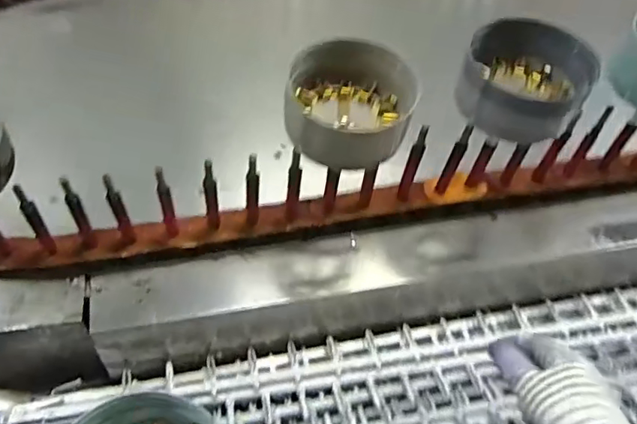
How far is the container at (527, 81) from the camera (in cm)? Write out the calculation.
Edge pixels: (465, 52), (580, 109)
Actual size ≈ 15.2 cm
Size in pixels = √((580 − 465)² + (109 − 52)²) = 128 px
Focal length ≈ 550 px
Depth = focal length × actual size / size in pixels = 550 × 15.2 / 128 = 65.3 cm
